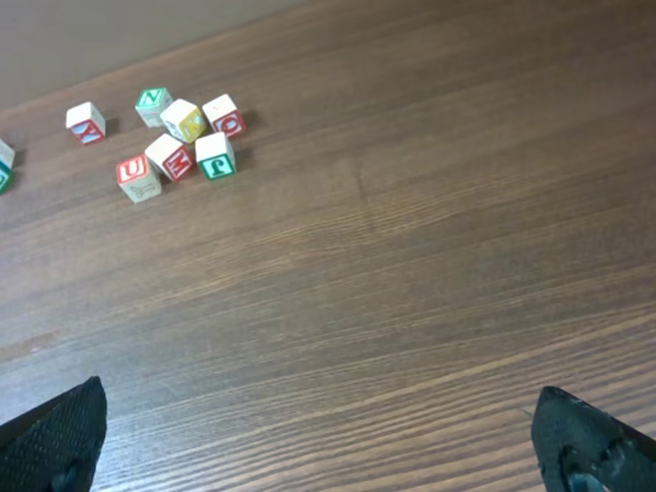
depth gap pixel x=440, y=103 vs pixel x=357, y=249 (centimetres) = 7.1
pixel x=213, y=137 distance from lens (centimetres) = 42.8
pixel x=71, y=160 depth from viewpoint (centimetres) = 49.7
pixel x=213, y=137 / pixel x=217, y=289 distance (centimetres) = 15.4
Euclidean distance pixel x=133, y=215 to pixel x=440, y=103 (centimetres) = 32.3
pixel x=217, y=289 depth (centimetres) = 37.1
direct distance pixel x=357, y=249–pixel x=71, y=160 (centimetres) = 35.7
pixel x=133, y=215 camera range (centimetres) = 43.4
